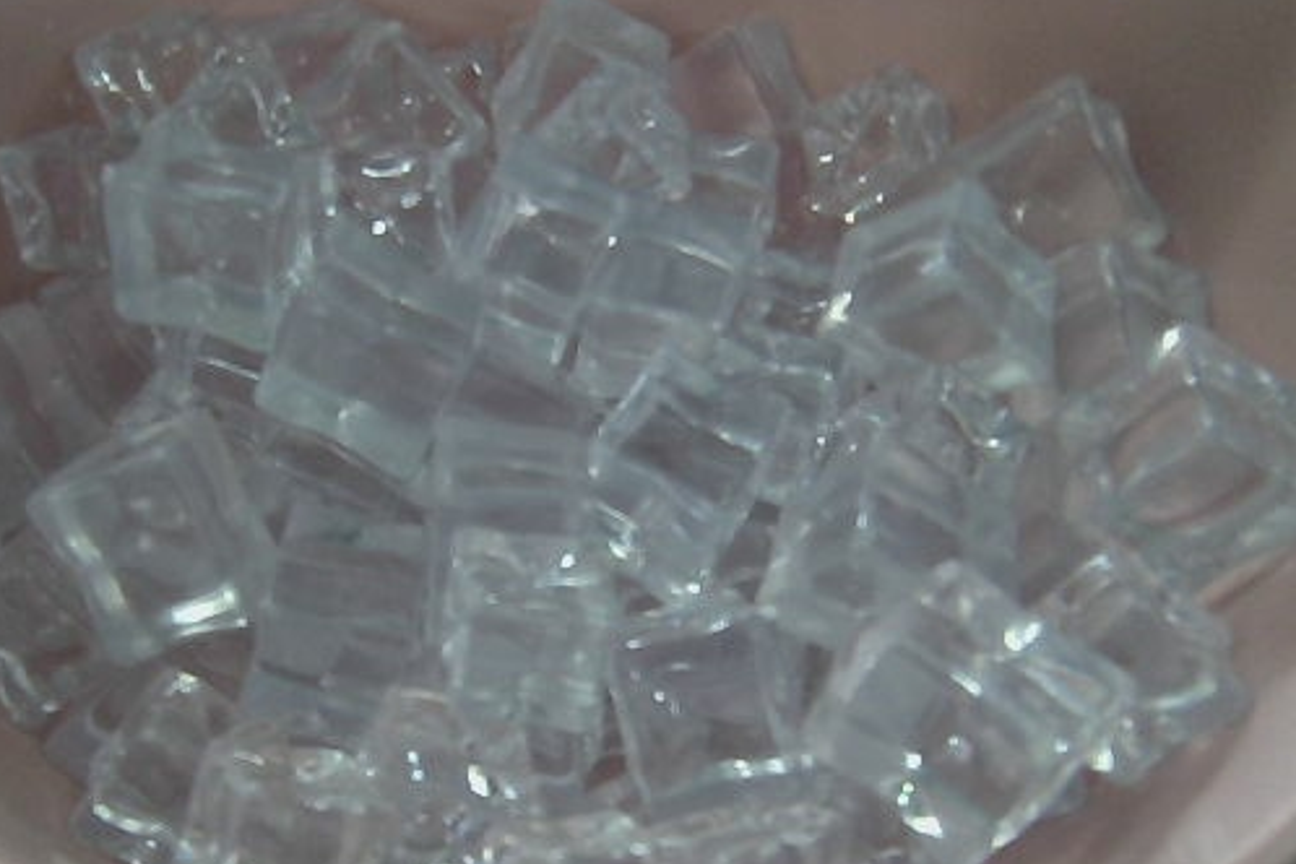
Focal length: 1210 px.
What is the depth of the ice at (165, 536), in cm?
15.4
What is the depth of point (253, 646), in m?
0.163
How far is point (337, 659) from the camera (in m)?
0.162
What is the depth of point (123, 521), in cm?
15.8
